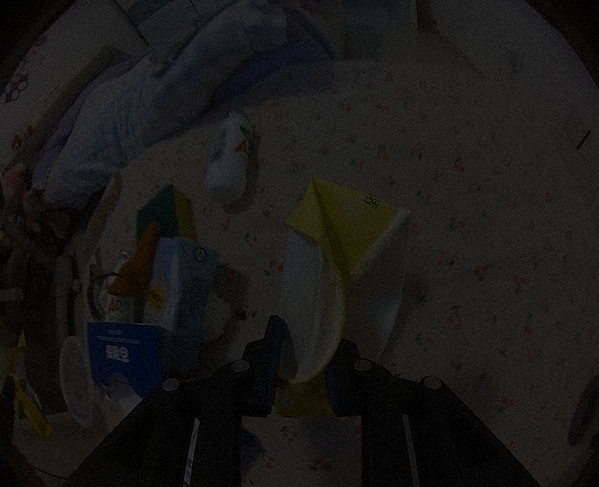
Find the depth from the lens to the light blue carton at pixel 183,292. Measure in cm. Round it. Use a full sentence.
Looking through the camera, the light blue carton at pixel 183,292 is about 13 cm away.
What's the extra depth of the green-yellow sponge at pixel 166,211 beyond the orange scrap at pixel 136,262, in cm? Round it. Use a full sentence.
The range offset of the green-yellow sponge at pixel 166,211 beyond the orange scrap at pixel 136,262 is 4 cm.
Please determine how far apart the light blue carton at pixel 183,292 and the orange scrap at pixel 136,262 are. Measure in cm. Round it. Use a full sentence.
The straight-line distance between the light blue carton at pixel 183,292 and the orange scrap at pixel 136,262 is 6 cm.
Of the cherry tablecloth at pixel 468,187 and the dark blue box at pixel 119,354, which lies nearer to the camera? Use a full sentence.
Between the cherry tablecloth at pixel 468,187 and the dark blue box at pixel 119,354, the one that comes first in depth is the dark blue box.
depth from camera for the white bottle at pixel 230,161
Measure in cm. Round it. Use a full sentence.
The distance between the lens and the white bottle at pixel 230,161 is 18 cm.
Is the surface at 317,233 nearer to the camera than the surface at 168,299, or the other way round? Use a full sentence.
Looking at the surface at 168,299 and the surface at 317,233, the camera sits closer to the surface at 317,233.
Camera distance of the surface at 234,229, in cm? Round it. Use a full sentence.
Looking through the camera, the surface at 234,229 is about 20 cm away.
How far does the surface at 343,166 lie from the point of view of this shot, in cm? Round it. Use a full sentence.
The camera is separated from the surface at 343,166 by 19 cm.
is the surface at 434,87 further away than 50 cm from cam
No.
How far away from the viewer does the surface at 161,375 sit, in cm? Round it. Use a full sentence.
In camera coordinates, the surface at 161,375 has a depth of 11 cm.
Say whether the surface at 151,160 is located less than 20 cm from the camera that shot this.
No.
